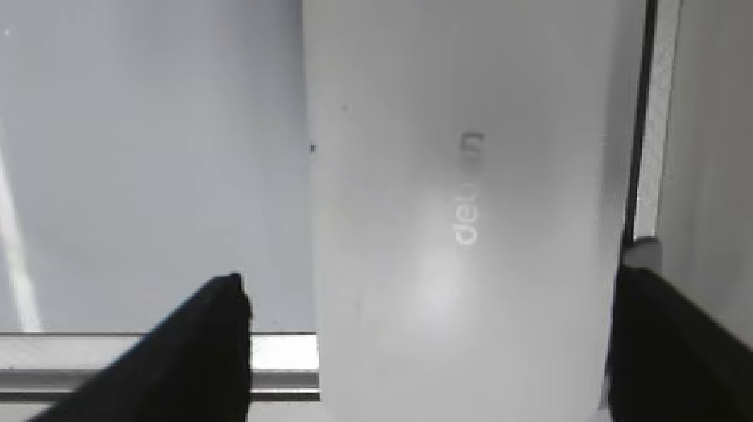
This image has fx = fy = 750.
fingertips to the eraser at <462, 133>:
4.4cm.
